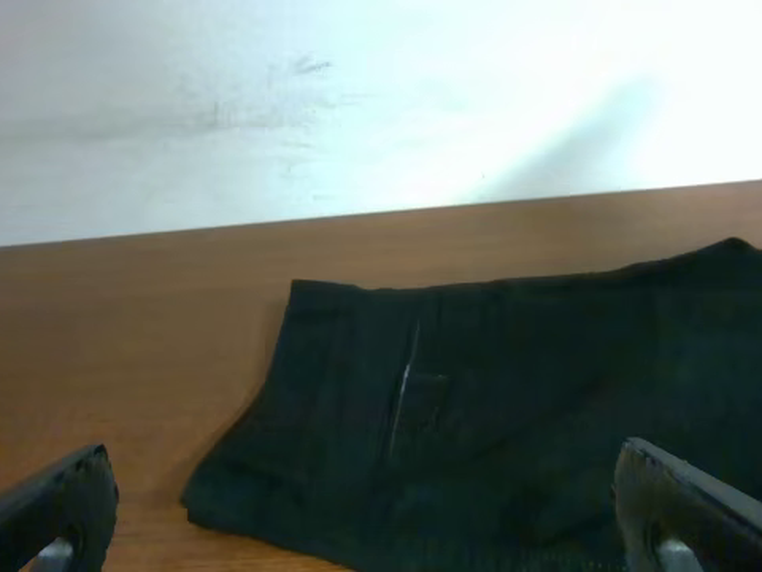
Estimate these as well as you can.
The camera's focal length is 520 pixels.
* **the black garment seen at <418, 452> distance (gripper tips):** 23.1cm
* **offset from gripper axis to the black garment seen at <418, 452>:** right by 3.0cm, then down by 15.6cm
